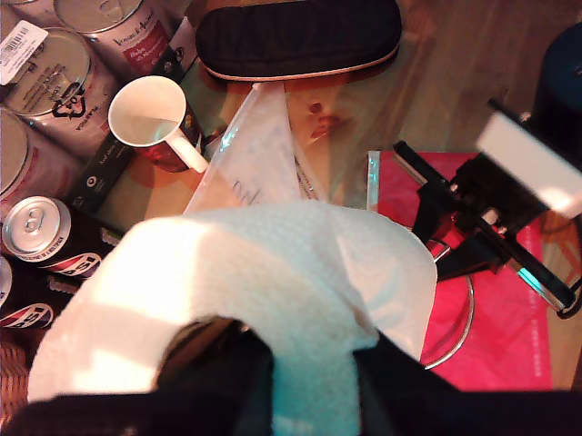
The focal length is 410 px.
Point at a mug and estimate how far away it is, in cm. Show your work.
Position in the image: (152, 118)
Endpoints: (128, 145), (193, 114)
Span in pixels = sqrt((193 - 128)^2 + (145 - 114)^2) = 72 px
Actual span: about 7.4 cm
Depth = focal length * actual span / span in pixels = 410 * 7.4 / 72 = 42.1 cm
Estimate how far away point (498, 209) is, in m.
0.293
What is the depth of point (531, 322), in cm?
38.9
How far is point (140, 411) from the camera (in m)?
0.056
